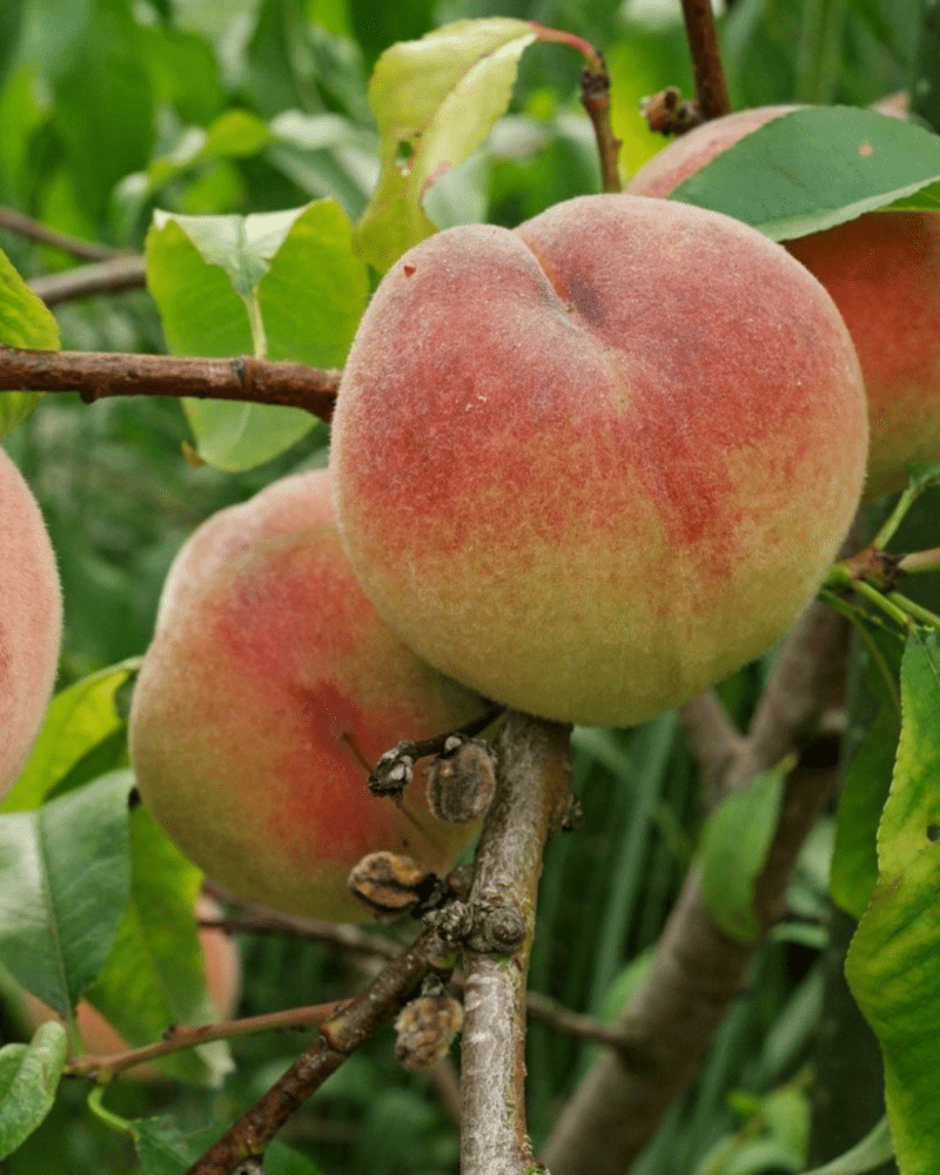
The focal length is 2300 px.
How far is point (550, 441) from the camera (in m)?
0.29
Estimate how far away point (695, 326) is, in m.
0.30
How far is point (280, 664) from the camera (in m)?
0.34
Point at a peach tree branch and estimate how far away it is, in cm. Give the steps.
Pixel: (200, 1038)
Edge pixels: (66, 1071), (346, 1002)
Apparent size = √((346 − 66)² + (1071 − 1002)²) = 288 px
Real size ≈ 4.3 cm
Distance = focal length × real size ÷ apparent size = 2300 × 4.3 ÷ 288 = 34.3 cm
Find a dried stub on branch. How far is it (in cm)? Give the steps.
Pixel: (391, 884)
Edge pixels: (349, 878), (435, 890)
Apparent size = √((435 − 349)² + (890 − 878)²) = 87 px
Real size ≈ 1.2 cm
Distance = focal length × real size ÷ apparent size = 2300 × 1.2 ÷ 87 = 31.7 cm
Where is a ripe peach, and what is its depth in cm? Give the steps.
Pixel: (596, 454)
Edge pixels: (361, 581), (840, 322)
Apparent size = √((840 − 361)² + (581 − 322)²) = 545 px
Real size ≈ 7.1 cm
Distance = focal length × real size ÷ apparent size = 2300 × 7.1 ÷ 545 = 30.0 cm
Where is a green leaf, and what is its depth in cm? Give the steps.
Pixel: (159, 957)
Edge pixels: (145, 808), (173, 1074)
Apparent size = √((173 − 145)² + (1074 − 808)²) = 267 px
Real size ≈ 4.7 cm
Distance = focal length × real size ÷ apparent size = 2300 × 4.7 ÷ 267 = 40.5 cm
